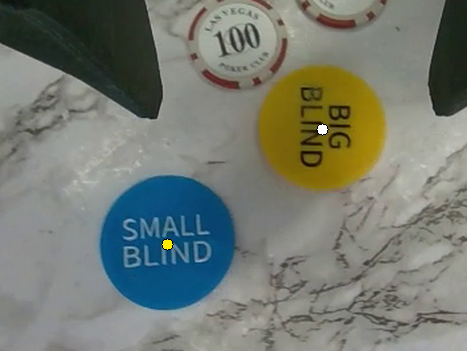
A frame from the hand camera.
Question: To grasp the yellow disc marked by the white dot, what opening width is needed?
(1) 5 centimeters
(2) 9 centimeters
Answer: (1)

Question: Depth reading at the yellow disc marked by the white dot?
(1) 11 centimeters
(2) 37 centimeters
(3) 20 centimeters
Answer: (3)

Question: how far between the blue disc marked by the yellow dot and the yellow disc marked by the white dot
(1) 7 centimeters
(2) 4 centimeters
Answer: (1)

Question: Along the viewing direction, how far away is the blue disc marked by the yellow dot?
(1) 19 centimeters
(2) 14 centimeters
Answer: (1)

